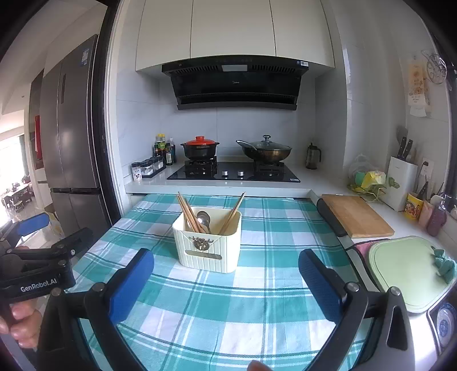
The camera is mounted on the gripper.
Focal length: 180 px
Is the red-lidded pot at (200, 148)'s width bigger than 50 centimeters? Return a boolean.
False
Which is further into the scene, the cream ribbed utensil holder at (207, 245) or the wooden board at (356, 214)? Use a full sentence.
Of the cream ribbed utensil holder at (207, 245) and the wooden board at (356, 214), the one with the larger depth is the wooden board.
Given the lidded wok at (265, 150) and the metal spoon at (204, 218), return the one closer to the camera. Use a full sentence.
Of the lidded wok at (265, 150) and the metal spoon at (204, 218), the one in front from the camera's view is the metal spoon.
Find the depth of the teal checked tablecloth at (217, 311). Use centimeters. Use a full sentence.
The teal checked tablecloth at (217, 311) appears at a camera distance of 32.2 centimeters.
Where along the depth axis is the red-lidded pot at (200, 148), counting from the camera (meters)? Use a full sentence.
The z-distance from the camera to the red-lidded pot at (200, 148) is 1.044 meters.
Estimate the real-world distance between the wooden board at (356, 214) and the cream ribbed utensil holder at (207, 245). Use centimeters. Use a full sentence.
The real-world distance between the wooden board at (356, 214) and the cream ribbed utensil holder at (207, 245) is approximately 54.9 centimeters.
